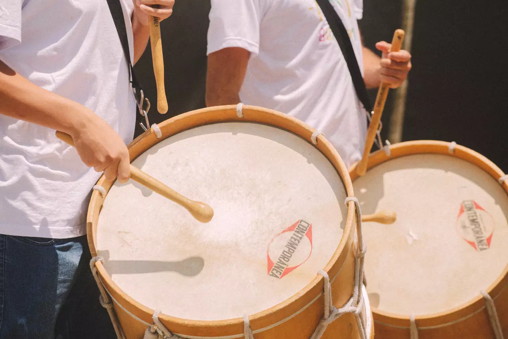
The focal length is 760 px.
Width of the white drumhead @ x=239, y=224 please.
0.44m

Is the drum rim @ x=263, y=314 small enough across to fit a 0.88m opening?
yes

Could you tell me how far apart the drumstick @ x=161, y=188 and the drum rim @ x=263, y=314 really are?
0.28m

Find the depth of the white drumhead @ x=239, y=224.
1.35m

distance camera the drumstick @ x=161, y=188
1.29m

